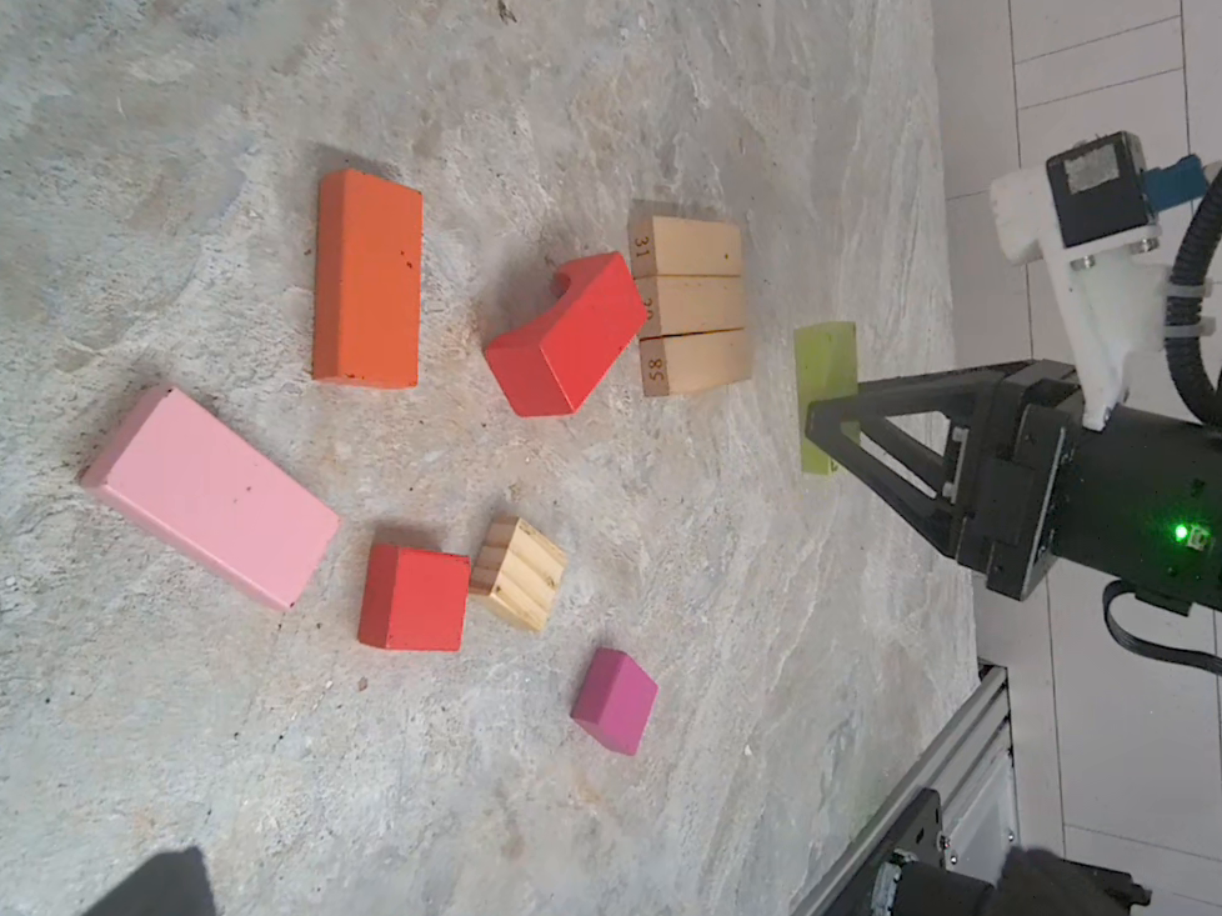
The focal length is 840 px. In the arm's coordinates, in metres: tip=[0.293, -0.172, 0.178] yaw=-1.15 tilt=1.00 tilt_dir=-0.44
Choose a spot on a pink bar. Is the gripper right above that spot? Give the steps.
Pink bar: pixel (189, 481)
Where the gripper would land: (53, 702)
Offset right in the image ≈ 0.022 m
Offset up in the image ≈ 0.049 m
Image right, in the arm's axes = (cos(yaw), sin(yaw)) = (cos(-1.15), sin(-1.15)) = (0.408, -0.913)
Image up, in the arm's axes = (-sin(yaw), cos(yaw)) = (0.913, 0.408)
Move = offset right · image right + offset up · image up = 0.022 · (0.408, -0.913) + 0.049 · (0.913, 0.408) = (0.054, 0.000) m
Target = tip + move = (0.293, -0.172) + (0.054, 0.000) = (0.347, -0.172) m
Distance to move = √(0.054² + 0.000²) = 0.054 m
Lined up (within 0.02 m)? 0.054 ≥ 0.02, so no
